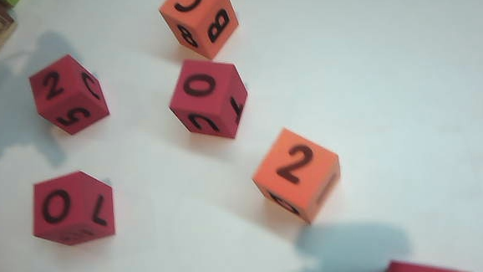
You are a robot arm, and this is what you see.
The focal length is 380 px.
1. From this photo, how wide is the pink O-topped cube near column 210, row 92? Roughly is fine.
roughly 3 in
